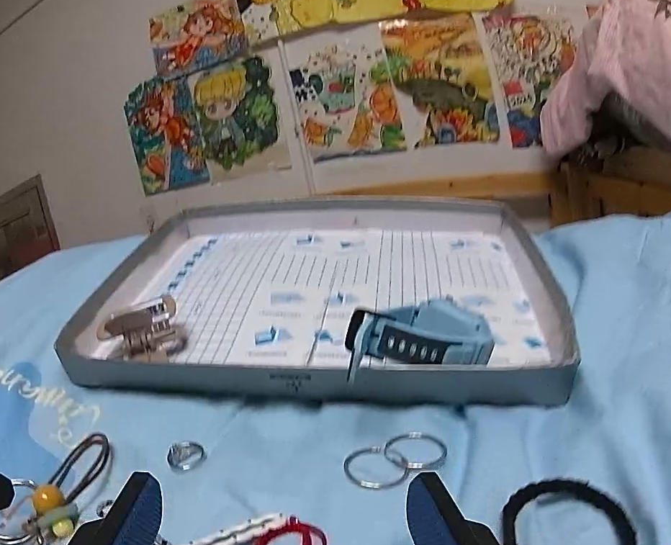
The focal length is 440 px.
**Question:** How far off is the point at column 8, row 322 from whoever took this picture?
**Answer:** 33.8 centimeters

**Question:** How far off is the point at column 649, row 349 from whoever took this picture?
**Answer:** 21.2 centimeters

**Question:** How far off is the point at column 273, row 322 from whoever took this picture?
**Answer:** 31.8 centimeters

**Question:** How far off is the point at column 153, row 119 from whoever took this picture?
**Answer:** 124.5 centimeters

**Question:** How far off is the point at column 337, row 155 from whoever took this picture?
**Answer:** 117.6 centimeters

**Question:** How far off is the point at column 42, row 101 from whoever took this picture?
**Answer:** 129.5 centimeters

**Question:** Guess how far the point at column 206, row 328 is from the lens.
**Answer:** 31.9 centimeters

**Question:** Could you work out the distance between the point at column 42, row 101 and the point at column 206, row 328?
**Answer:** 153.9 centimeters

